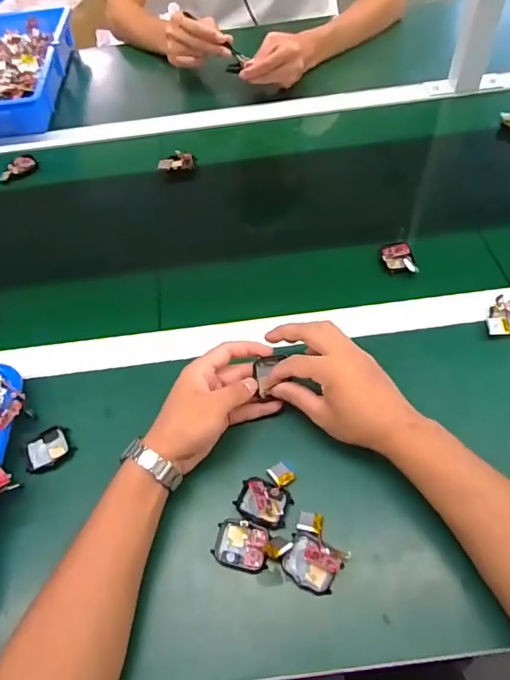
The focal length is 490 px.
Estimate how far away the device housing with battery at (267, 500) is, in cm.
44.4
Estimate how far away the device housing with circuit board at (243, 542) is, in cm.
42.3
